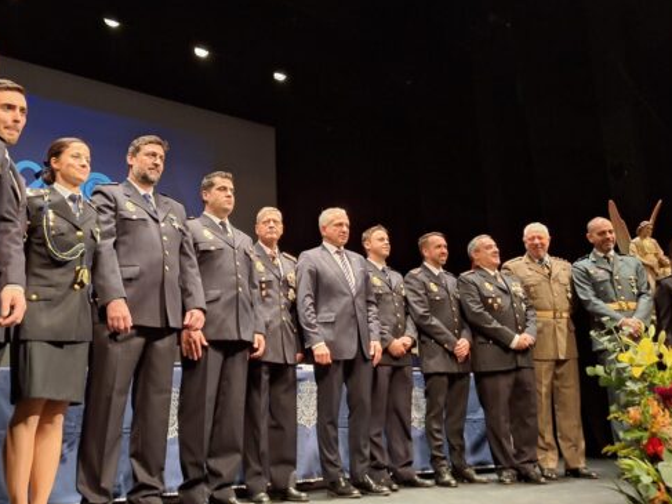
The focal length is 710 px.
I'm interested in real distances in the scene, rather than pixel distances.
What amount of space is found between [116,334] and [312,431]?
2.01 meters

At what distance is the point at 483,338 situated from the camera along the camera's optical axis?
15.5 feet

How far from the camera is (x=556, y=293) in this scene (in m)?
5.11

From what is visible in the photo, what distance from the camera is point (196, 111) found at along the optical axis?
722 cm

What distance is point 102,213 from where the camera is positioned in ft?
9.81

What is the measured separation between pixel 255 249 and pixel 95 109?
3183 mm

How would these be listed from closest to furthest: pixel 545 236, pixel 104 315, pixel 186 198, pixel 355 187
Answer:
pixel 104 315, pixel 545 236, pixel 186 198, pixel 355 187

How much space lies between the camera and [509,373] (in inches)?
187

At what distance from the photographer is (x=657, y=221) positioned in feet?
21.8

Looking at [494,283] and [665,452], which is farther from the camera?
[494,283]

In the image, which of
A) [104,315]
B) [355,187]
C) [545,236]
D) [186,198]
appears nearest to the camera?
[104,315]

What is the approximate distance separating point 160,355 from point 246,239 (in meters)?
0.95

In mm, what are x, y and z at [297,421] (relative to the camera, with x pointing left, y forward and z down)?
(237, 4331, 1024)

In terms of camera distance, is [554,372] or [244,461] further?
[554,372]

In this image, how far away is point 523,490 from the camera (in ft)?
13.3

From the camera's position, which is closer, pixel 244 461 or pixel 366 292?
pixel 244 461

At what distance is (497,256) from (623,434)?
11.0 ft

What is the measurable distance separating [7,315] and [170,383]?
1088mm

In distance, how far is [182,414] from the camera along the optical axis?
10.7ft

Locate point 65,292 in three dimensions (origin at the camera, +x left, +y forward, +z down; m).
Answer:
(1.00, 2.58, 0.15)

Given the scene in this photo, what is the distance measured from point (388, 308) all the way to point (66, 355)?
2.34m

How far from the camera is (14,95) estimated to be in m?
2.52

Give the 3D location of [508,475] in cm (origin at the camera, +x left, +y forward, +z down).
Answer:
(-104, 447, 136)
